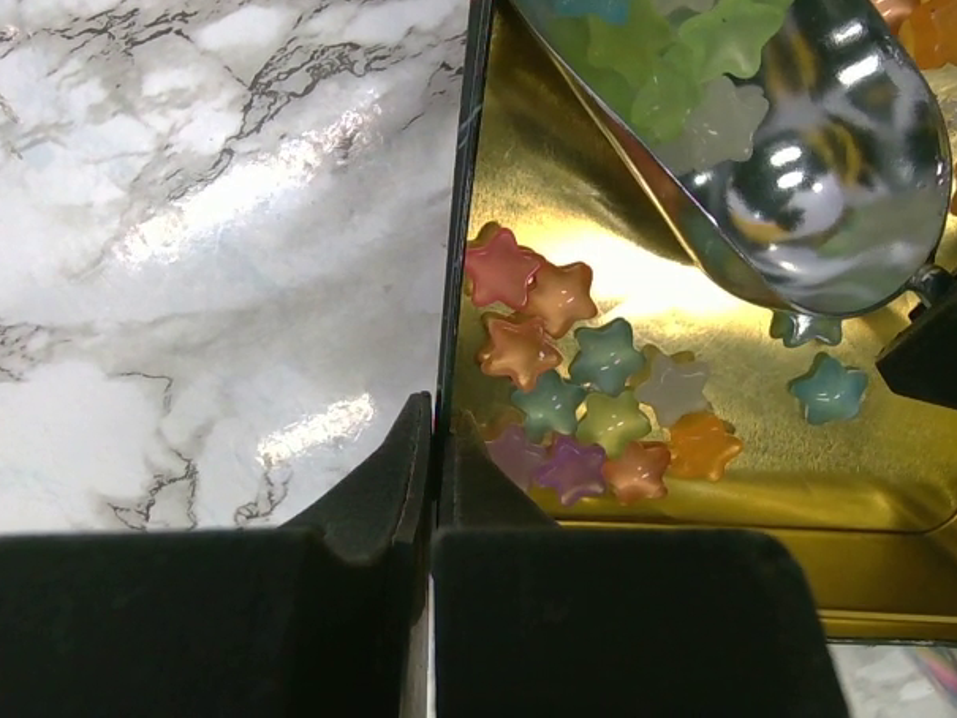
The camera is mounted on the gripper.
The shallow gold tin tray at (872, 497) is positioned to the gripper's right.
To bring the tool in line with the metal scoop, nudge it right.
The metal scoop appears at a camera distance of 12 centimetres.
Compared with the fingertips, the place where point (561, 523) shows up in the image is lower.
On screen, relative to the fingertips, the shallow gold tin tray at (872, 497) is lower.
